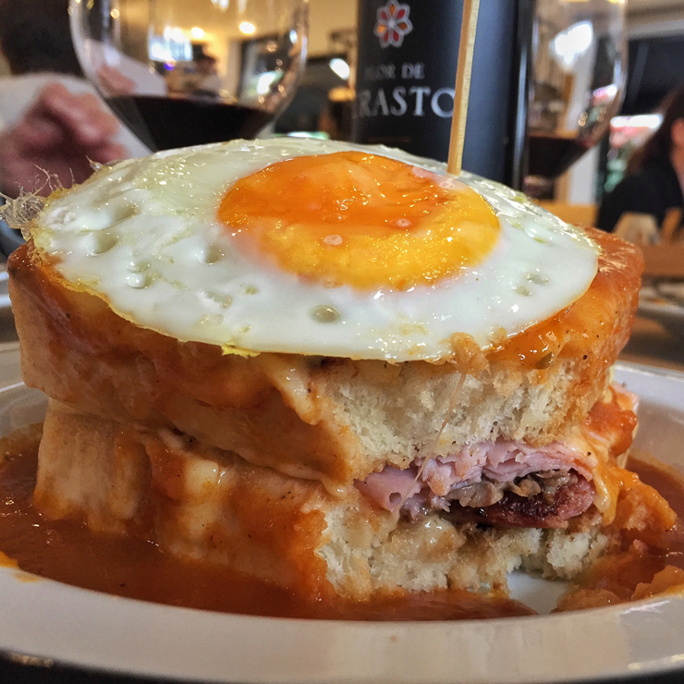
the egg yolk z distance from camera:
176 mm.
measured distance the egg yolk near (360, 221) to the bottom bread slice near (274, 516):
58 mm.
depth to the fried egg:
169 mm.
the bottom bread slice near (274, 516) length:
108 mm.
the fried egg span:
105 mm.
length of the egg yolk:
52 mm.
